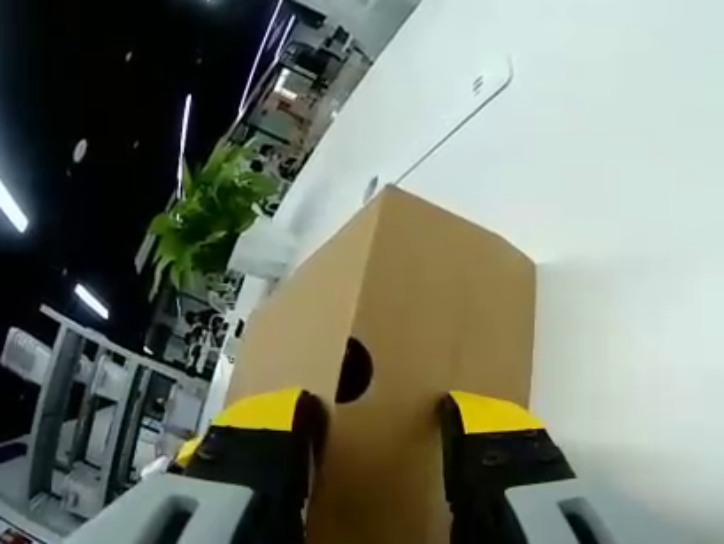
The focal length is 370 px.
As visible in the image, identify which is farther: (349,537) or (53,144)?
(53,144)

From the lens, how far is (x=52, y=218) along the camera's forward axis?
8.283 feet

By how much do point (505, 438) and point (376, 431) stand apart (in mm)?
38

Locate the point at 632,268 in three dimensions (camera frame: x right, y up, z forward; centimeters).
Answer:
(11.2, -0.2, 12.4)

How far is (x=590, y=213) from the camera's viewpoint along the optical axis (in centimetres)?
15.5

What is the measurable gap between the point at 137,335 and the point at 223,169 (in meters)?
4.782

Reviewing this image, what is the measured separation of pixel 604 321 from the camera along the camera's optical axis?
13.1cm

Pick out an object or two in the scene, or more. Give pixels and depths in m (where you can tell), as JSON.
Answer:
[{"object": "white table", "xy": [691, 151]}, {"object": "green plant", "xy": [202, 218], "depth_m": 0.740}]

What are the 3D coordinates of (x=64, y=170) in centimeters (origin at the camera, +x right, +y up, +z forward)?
(-267.0, 80.8, 244.4)

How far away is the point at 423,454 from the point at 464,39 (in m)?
0.447

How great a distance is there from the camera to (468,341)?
0.436ft

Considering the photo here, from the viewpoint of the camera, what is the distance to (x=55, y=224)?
2.616 m

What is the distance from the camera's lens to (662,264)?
110 millimetres

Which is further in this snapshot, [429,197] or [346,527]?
[429,197]

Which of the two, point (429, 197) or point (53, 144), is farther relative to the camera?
point (53, 144)

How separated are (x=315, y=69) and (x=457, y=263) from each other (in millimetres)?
5951

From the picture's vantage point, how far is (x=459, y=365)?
0.127 meters

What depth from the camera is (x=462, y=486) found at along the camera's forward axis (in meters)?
0.073
